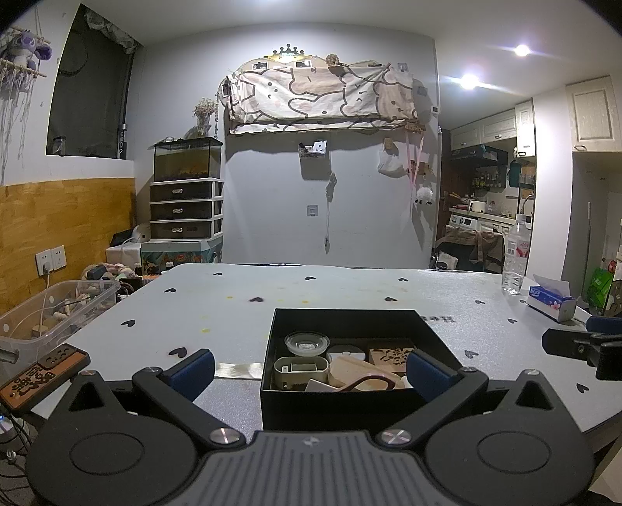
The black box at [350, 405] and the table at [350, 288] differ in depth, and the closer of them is the black box.
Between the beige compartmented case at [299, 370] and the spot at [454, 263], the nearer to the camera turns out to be the beige compartmented case at [299, 370].
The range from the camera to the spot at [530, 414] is 2 inches.
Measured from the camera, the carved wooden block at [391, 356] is 14 inches away.
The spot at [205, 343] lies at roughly 16 inches from the camera.
